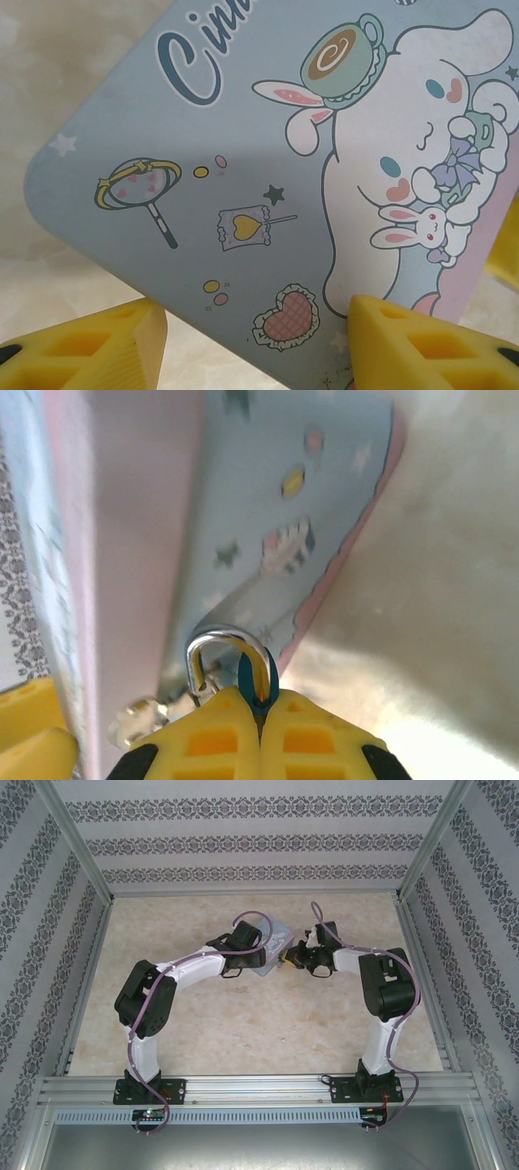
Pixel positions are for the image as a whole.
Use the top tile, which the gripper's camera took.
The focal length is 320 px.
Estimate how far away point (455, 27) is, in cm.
11.2
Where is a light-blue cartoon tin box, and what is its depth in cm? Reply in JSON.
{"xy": [243, 146], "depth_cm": 9.5}
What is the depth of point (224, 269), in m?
0.09
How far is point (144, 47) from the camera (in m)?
0.10
